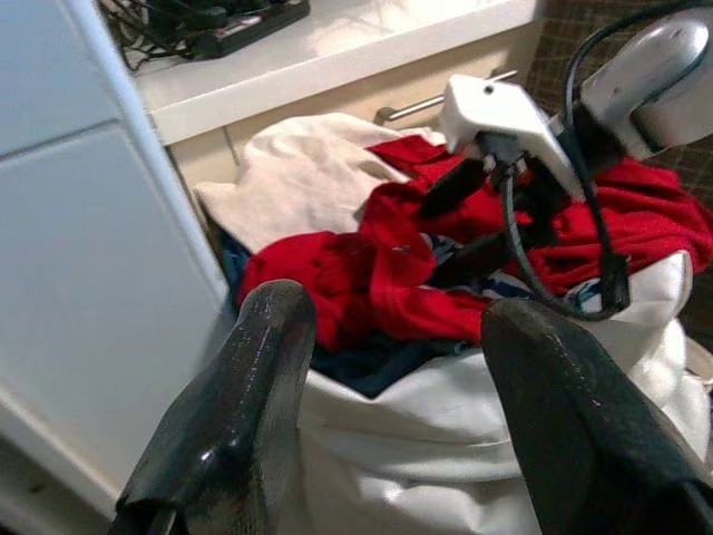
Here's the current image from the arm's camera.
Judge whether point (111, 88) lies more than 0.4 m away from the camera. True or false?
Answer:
false
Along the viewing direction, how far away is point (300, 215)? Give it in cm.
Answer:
37.1 cm
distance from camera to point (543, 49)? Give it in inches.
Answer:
23.9 in
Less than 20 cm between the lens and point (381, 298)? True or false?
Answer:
false
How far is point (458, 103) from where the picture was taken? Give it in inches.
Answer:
9.7 in
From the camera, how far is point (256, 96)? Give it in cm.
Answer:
51.3 cm
